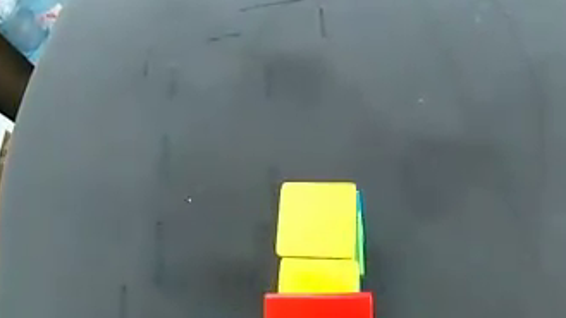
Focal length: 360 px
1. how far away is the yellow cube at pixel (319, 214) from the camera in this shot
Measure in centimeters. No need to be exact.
Its depth is about 14 cm.
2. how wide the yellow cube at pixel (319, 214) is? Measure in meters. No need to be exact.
Close to 0.03 m.
